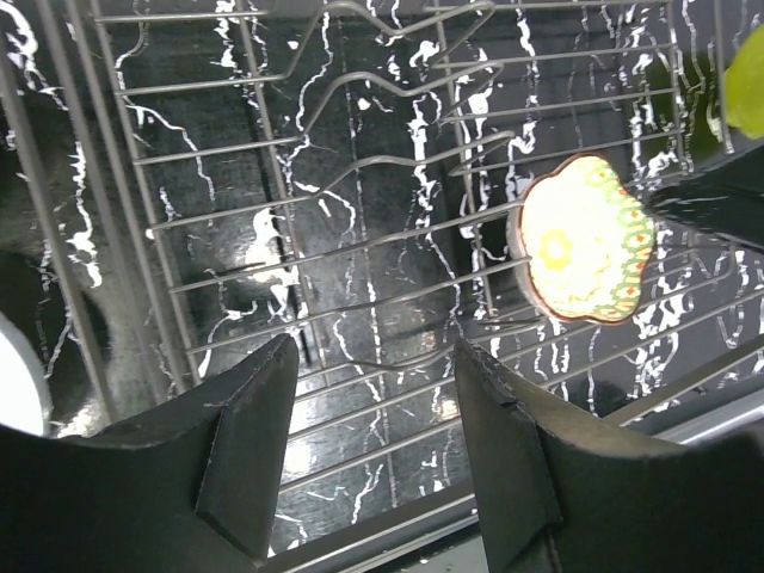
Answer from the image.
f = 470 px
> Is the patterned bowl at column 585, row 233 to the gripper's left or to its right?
right
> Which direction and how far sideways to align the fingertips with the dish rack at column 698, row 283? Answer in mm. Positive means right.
274
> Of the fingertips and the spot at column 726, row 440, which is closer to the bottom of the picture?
the spot at column 726, row 440
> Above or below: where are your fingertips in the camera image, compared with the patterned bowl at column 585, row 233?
below
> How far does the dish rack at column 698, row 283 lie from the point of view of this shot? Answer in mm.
399
